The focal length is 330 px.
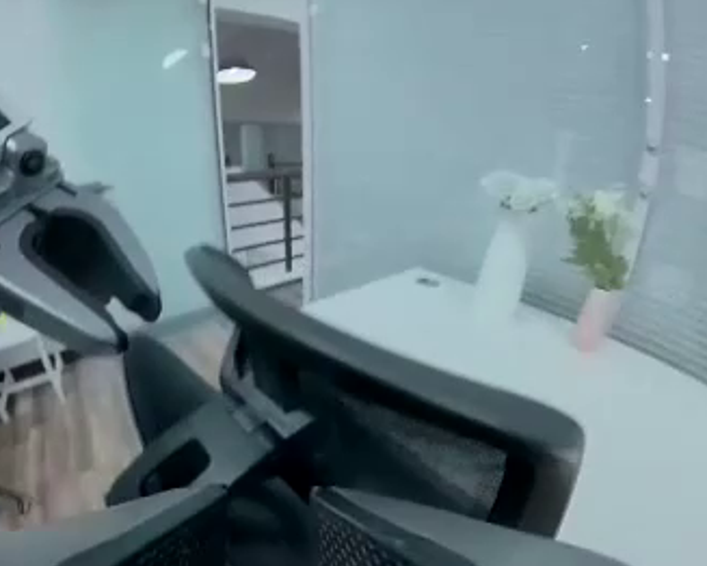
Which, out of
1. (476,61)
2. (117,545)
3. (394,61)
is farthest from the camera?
(394,61)

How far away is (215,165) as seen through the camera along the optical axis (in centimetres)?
173.2

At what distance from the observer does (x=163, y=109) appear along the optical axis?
142.6cm

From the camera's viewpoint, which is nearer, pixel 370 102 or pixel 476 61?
pixel 476 61

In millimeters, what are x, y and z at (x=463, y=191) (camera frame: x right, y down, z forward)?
(295, -242, 877)

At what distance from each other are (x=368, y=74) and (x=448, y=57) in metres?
0.27

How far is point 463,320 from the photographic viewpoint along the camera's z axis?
0.68 meters

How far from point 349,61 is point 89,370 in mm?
1845

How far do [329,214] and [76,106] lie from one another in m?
1.33

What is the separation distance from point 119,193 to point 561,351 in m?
1.86

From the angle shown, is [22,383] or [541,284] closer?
[541,284]

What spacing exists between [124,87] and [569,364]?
198.5 cm

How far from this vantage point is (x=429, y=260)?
994mm

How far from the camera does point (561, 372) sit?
0.53 metres

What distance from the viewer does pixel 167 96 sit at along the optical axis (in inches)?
55.90

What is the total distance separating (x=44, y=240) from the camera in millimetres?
152

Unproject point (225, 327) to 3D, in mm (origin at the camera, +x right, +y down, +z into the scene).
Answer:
(-796, 274, 1930)

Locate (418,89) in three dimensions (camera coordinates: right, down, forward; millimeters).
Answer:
(197, -533, 874)

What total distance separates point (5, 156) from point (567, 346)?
81.1 cm

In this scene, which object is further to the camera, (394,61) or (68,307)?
(394,61)

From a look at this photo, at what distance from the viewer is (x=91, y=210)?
0.17m

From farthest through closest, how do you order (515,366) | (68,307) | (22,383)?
1. (22,383)
2. (515,366)
3. (68,307)

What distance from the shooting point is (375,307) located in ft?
2.34
